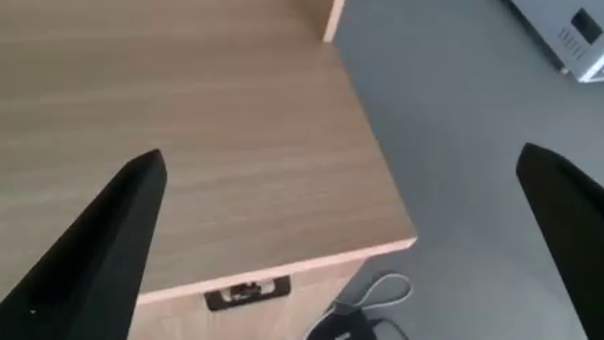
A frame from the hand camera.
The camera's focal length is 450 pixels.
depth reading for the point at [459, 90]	180cm
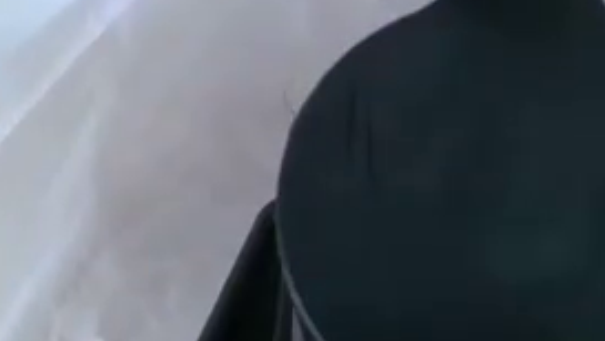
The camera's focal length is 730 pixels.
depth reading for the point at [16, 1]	17cm
